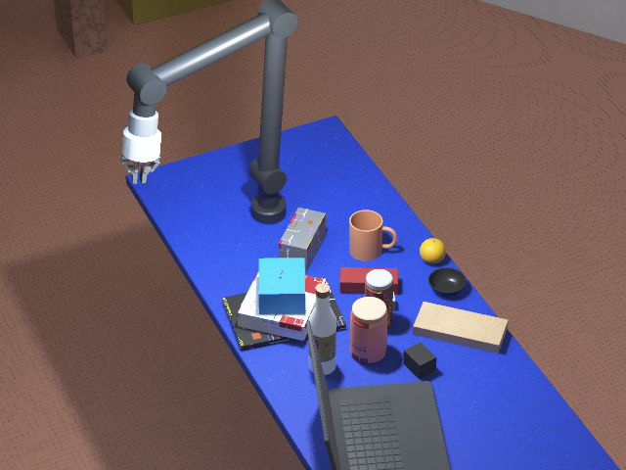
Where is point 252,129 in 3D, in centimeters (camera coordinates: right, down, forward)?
(-19.8, -34.6, 597.8)

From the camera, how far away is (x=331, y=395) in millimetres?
3919

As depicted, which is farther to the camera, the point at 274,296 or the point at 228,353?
the point at 228,353

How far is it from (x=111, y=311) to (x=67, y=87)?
113.8cm

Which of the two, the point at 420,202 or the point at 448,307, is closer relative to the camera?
the point at 448,307

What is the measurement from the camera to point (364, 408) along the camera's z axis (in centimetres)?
388.7

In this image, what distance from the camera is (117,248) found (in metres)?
5.528

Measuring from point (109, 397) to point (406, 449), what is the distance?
4.811 feet

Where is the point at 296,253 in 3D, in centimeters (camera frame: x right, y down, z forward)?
(-3.7, 4.2, 420.7)

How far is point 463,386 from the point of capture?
395.6 cm

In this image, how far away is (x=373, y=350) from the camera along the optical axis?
3.978 m

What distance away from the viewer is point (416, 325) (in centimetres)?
406.3

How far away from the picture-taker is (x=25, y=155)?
19.278 ft

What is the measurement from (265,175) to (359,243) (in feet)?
0.902

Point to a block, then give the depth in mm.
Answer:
(420, 360), 3956 mm

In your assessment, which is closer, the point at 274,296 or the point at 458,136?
the point at 274,296

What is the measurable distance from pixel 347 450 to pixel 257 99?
8.186 feet

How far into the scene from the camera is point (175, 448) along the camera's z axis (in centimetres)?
490.3
